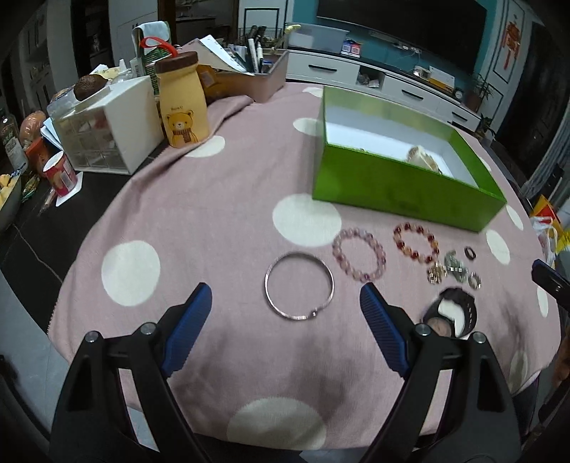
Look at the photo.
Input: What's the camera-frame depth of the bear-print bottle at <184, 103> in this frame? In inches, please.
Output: Roughly 9.5 inches from the viewpoint.
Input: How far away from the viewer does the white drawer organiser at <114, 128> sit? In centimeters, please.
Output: I'd say 19.2 centimeters.
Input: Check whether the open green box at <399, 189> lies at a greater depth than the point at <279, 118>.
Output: no
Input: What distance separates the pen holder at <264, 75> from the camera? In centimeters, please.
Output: I'd estimate 35.3 centimeters.
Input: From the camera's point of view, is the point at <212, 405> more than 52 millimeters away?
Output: yes
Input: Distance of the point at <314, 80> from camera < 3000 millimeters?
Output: yes
